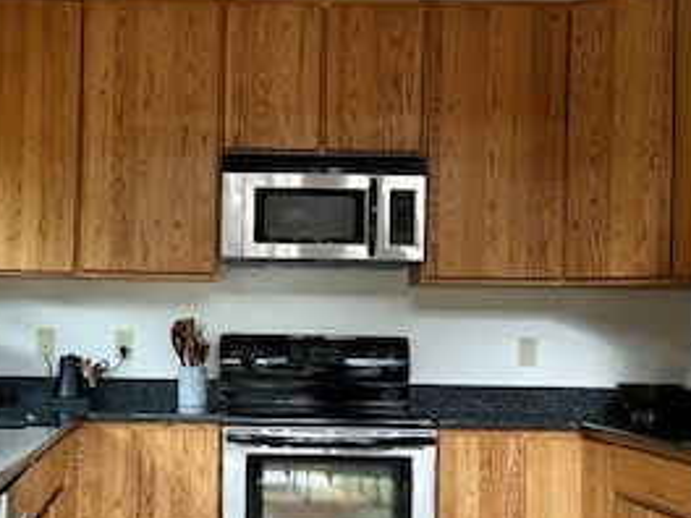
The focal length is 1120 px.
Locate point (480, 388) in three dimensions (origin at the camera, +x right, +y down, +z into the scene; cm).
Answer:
(52, 51, 434)

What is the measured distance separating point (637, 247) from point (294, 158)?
3.99ft

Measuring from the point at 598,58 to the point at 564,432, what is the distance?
131 cm

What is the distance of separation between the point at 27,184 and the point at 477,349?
180 cm

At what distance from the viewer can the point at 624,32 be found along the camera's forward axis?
395 cm

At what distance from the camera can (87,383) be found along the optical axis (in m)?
4.10

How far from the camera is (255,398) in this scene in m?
4.18

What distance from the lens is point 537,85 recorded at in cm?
406

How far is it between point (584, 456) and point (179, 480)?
4.57 ft

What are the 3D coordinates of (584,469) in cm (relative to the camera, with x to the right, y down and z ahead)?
(82, 72, 382)

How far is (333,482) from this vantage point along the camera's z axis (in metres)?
3.76

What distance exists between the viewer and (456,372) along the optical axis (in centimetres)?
434

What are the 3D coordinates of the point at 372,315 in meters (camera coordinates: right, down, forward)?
(0.10, 0.22, 4.32)

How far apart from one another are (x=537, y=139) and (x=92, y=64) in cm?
160

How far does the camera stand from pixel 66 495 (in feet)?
11.1

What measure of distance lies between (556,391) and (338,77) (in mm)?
1470

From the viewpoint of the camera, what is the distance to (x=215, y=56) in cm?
400

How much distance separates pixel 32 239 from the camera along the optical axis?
3.91m
